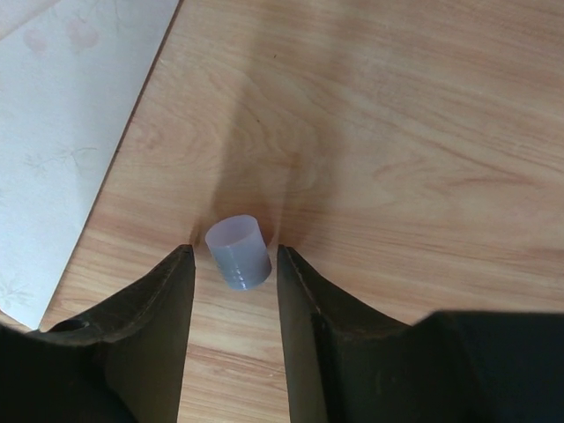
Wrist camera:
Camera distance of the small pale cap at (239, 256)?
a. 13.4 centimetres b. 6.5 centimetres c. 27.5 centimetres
a
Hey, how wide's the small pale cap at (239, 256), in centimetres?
1.9 centimetres
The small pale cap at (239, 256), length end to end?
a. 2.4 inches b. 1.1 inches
b
